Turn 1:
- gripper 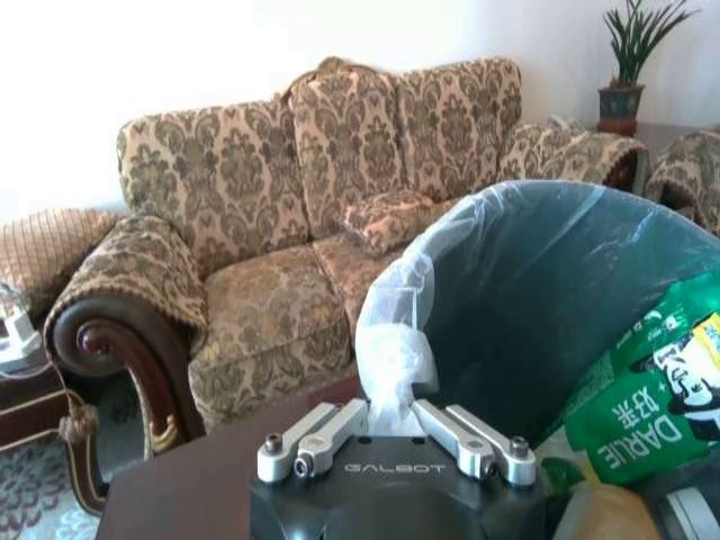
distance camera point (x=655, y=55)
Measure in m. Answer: 2.54 meters
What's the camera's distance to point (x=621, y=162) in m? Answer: 1.56 meters
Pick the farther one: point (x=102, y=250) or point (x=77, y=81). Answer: point (x=77, y=81)
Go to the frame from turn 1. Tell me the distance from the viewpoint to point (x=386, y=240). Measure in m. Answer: 1.45 meters
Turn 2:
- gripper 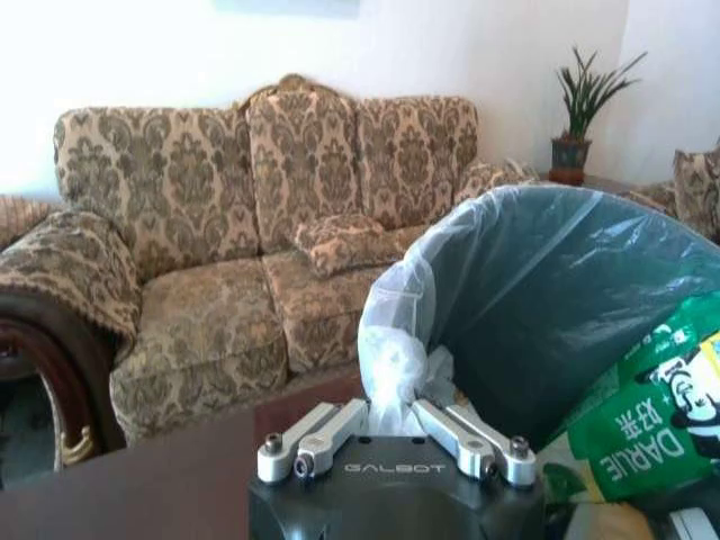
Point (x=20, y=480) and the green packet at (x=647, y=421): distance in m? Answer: 1.67 meters
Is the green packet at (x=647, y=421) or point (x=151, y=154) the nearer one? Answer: the green packet at (x=647, y=421)
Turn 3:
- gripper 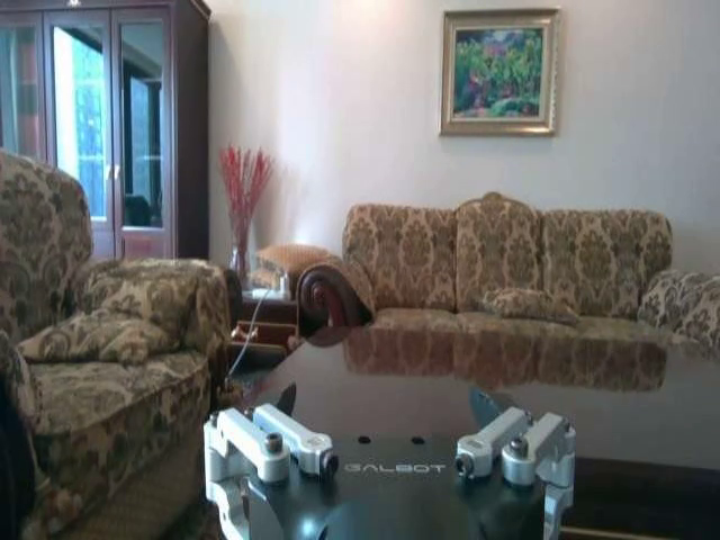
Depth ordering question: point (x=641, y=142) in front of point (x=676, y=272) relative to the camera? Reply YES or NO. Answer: NO
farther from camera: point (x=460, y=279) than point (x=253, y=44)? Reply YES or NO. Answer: NO
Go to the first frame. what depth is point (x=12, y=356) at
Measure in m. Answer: 1.10 meters
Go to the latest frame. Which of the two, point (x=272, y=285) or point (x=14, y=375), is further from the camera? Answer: point (x=272, y=285)
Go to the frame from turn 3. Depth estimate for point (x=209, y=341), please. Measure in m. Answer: 1.31 meters
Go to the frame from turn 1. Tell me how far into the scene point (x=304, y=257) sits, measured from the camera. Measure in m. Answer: 1.63 meters
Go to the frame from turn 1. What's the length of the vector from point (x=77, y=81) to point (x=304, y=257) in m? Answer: 1.16 meters
